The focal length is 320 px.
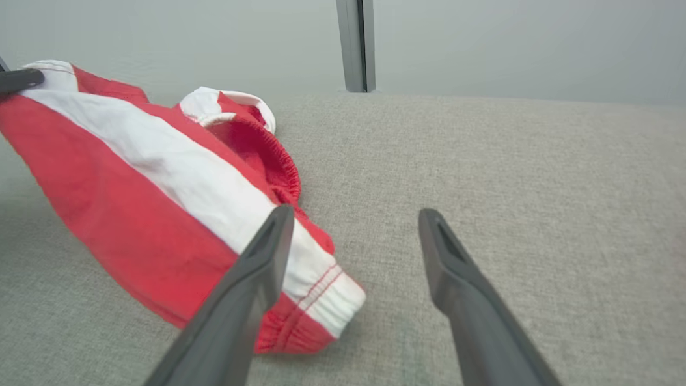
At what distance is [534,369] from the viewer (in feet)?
0.185

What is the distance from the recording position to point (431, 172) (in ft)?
0.728

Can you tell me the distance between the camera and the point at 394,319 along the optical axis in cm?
14.4

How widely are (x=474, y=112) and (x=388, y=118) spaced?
0.276 feet

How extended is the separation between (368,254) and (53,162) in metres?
0.192

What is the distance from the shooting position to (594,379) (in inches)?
4.55

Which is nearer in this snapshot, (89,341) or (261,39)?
(89,341)

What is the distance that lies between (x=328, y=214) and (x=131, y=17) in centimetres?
76.1

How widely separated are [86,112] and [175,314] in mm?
133

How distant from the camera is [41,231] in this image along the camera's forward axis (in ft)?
0.727

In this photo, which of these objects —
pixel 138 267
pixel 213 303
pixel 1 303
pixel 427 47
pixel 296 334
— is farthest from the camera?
pixel 427 47

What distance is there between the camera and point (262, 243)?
0.296 ft

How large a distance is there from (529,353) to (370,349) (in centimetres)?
8.8

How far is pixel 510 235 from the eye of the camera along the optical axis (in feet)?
0.566

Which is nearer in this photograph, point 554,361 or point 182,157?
point 554,361

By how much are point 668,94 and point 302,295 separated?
0.693 m

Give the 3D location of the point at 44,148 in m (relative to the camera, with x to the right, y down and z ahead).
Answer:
(-0.180, -0.027, 0.194)

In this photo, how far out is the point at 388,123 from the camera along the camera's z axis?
29.0 cm

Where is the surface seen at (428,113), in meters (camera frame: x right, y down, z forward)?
(0.082, -0.077, 0.305)

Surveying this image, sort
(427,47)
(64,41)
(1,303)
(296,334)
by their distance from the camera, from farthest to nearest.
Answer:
1. (64,41)
2. (427,47)
3. (1,303)
4. (296,334)

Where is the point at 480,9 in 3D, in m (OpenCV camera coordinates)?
(0.222, -0.299, 0.506)

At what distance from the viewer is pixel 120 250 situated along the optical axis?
0.155 meters

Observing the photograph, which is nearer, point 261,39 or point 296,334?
point 296,334
